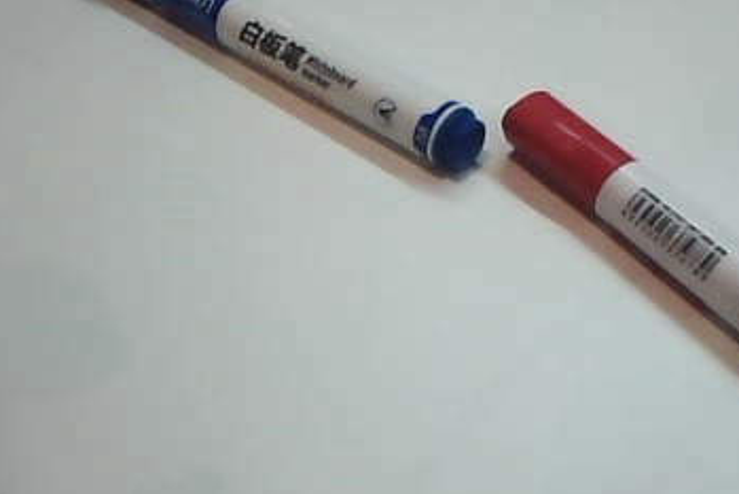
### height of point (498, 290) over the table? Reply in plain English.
Measured up from the table, point (498, 290) is at 0.0 in.

